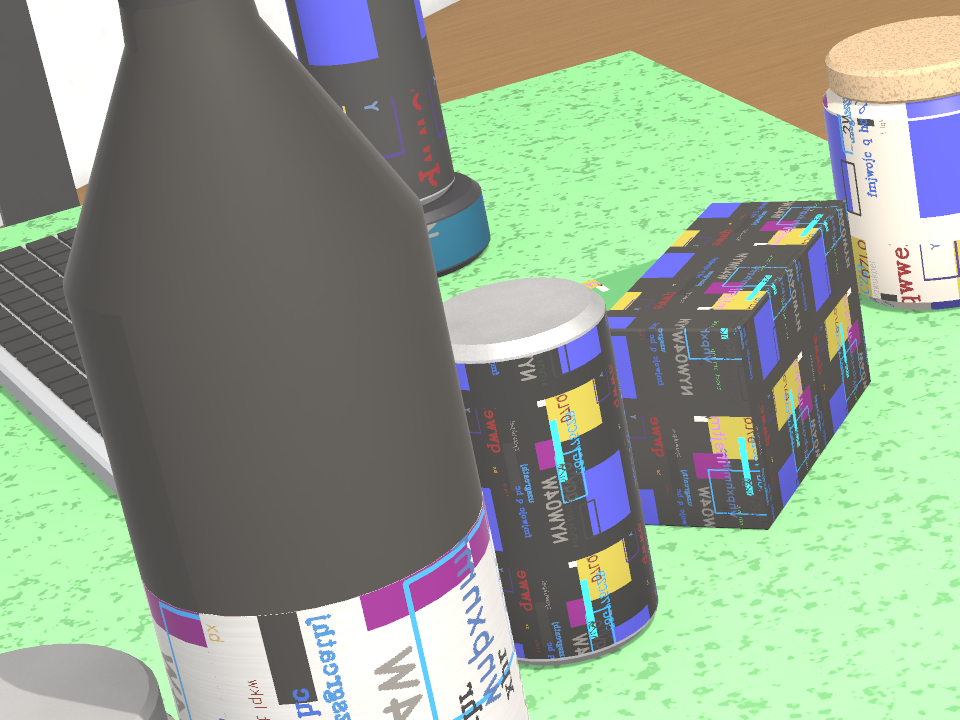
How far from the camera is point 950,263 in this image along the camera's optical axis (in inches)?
41.23

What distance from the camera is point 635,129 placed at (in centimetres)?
139.4

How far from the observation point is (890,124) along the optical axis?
3.376 feet

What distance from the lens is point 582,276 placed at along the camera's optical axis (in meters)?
1.186

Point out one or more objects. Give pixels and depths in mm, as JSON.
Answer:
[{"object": "box", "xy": [740, 360], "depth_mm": 872}]

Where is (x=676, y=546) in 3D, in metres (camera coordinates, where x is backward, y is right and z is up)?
(-0.901, 0.073, -0.070)

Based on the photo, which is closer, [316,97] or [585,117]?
[316,97]

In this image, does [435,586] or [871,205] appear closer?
[435,586]

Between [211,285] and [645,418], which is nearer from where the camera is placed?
[211,285]

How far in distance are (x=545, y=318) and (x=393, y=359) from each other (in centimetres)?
24.9

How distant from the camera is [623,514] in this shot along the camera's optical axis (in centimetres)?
82.3

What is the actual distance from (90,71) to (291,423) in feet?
13.124

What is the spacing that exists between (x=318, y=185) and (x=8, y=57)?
11.564ft

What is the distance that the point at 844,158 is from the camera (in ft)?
3.464

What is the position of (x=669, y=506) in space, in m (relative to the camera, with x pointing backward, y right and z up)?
(-0.913, 0.072, -0.056)

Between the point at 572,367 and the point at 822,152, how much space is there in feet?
1.748

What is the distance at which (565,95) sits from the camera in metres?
1.486

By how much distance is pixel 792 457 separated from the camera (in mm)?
920
